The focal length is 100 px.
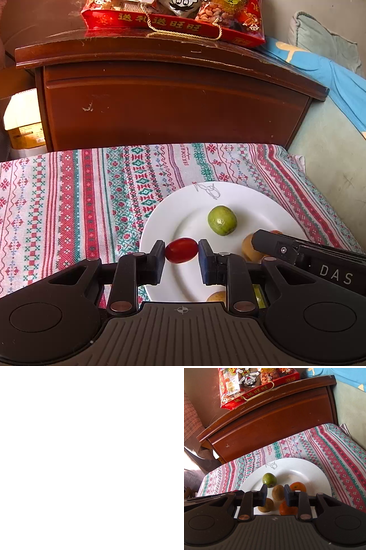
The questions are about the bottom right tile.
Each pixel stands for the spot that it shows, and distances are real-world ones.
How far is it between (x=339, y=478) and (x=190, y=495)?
755 mm

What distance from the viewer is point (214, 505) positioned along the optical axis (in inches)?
2.63

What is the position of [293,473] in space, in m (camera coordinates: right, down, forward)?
(0.040, 0.032, 0.222)

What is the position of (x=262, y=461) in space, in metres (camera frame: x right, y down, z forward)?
(-0.036, 0.006, 0.303)

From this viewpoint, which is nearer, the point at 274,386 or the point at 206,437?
the point at 206,437

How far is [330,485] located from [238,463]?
284 millimetres

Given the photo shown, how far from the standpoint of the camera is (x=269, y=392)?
0.225m

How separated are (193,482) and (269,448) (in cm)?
55.0

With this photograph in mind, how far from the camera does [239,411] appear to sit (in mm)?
254

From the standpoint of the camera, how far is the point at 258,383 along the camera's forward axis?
0.367 m

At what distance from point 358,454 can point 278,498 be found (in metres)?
0.194

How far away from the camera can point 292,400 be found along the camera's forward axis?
0.821 ft

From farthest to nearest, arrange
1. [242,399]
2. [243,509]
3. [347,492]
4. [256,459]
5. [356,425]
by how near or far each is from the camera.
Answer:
[242,399] → [256,459] → [356,425] → [347,492] → [243,509]

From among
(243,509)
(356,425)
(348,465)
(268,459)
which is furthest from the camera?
(268,459)

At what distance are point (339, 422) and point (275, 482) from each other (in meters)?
0.285

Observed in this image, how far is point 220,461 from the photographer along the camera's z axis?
0.562m

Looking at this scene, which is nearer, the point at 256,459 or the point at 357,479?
the point at 357,479

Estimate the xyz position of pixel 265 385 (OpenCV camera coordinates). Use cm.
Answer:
(-4.0, -32.1, 37.1)

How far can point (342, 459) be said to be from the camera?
195mm

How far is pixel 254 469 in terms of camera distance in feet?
0.951

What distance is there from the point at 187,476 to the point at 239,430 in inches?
19.15

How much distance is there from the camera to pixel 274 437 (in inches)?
12.88

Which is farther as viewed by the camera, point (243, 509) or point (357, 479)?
point (357, 479)
